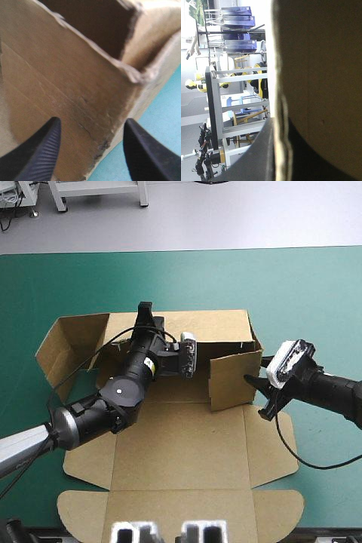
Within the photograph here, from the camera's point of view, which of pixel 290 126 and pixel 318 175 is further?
pixel 290 126

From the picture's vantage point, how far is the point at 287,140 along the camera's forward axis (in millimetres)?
88

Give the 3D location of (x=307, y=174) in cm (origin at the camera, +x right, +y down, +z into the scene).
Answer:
(1.2, 2.7, 6.1)

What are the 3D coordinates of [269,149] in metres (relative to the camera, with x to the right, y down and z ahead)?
(-0.001, 0.025, 0.081)

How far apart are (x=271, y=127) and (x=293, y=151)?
0.082ft

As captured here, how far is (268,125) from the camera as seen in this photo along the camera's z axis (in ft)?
0.34

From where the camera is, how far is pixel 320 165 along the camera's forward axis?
0.07 meters

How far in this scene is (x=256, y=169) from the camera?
66 mm

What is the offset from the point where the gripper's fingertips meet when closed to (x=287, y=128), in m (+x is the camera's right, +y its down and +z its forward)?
(0.004, -0.006, -0.023)

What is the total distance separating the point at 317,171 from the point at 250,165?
24mm

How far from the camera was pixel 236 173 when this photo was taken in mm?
64

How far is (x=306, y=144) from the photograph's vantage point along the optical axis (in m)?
0.08

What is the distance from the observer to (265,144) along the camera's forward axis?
0.09 meters

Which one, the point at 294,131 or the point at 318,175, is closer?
the point at 318,175

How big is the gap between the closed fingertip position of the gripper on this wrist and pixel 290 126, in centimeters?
2.2

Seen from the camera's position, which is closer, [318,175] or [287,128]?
[318,175]

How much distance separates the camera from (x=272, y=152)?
8.0 cm

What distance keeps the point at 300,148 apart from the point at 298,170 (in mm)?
17

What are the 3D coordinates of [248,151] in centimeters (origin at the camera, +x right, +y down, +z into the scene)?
(-1.0, 2.6, 8.0)
